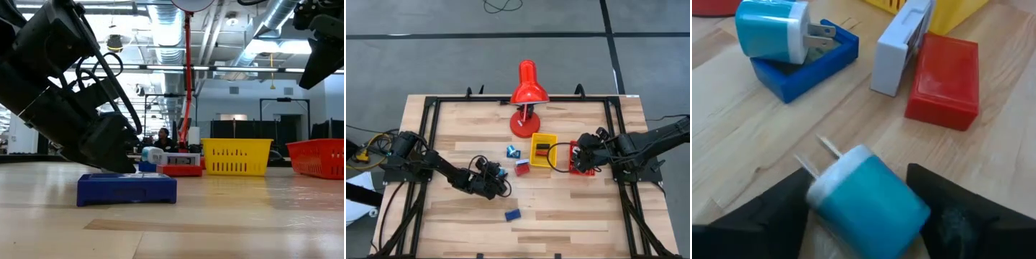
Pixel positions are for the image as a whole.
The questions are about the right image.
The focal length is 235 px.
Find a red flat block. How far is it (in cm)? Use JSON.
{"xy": [944, 77], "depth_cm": 12.9}
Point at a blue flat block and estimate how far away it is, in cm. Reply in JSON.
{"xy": [816, 64], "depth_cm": 14.0}
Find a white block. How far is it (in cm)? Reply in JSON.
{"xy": [900, 44], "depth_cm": 11.7}
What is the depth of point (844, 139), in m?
0.126
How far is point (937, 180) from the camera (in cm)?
8.6
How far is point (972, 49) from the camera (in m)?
0.143
